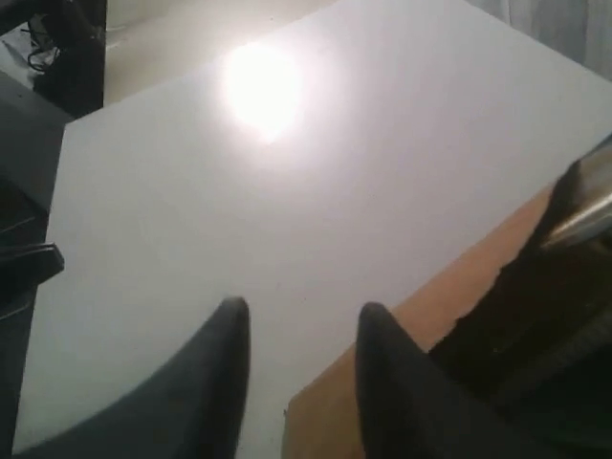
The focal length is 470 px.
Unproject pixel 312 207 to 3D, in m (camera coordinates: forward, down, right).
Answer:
(0.542, -0.003, 0.008)

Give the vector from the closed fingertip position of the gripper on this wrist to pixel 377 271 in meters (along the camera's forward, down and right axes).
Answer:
(0.337, 0.028, 0.071)

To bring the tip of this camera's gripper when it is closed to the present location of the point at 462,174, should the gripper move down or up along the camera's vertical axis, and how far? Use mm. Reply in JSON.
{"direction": "up", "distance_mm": 69}

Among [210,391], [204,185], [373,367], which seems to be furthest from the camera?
[204,185]

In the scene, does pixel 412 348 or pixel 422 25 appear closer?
pixel 412 348

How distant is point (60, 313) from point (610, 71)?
78.1 centimetres

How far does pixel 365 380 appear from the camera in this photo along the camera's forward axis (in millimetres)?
109

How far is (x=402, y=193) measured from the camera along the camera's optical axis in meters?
0.514

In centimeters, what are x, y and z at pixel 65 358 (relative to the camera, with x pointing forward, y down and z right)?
(49.4, 15.4, -24.9)

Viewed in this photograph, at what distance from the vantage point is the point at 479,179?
495 mm

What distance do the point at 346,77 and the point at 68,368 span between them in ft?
1.698

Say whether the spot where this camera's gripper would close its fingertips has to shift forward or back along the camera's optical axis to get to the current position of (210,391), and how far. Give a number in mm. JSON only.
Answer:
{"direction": "back", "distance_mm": 39}

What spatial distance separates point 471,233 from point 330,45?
46.2 cm

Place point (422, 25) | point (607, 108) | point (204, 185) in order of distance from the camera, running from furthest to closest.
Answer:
point (422, 25), point (204, 185), point (607, 108)

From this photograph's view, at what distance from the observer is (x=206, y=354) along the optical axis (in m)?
0.087

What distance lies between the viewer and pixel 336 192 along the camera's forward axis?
546 mm

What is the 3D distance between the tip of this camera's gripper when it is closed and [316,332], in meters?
0.324

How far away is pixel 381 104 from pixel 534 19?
0.358 m

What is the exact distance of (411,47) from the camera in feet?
2.322

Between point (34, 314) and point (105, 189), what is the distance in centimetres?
20.4

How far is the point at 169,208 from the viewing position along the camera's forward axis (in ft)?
2.022

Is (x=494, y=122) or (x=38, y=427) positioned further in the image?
(x=494, y=122)

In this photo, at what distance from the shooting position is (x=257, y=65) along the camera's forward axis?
81.6cm

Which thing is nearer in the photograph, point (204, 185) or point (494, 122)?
point (494, 122)

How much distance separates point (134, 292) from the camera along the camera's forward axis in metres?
0.533

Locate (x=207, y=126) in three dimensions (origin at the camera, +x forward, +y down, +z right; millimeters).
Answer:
(728, -127, -150)

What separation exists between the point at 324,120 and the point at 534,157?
270 mm
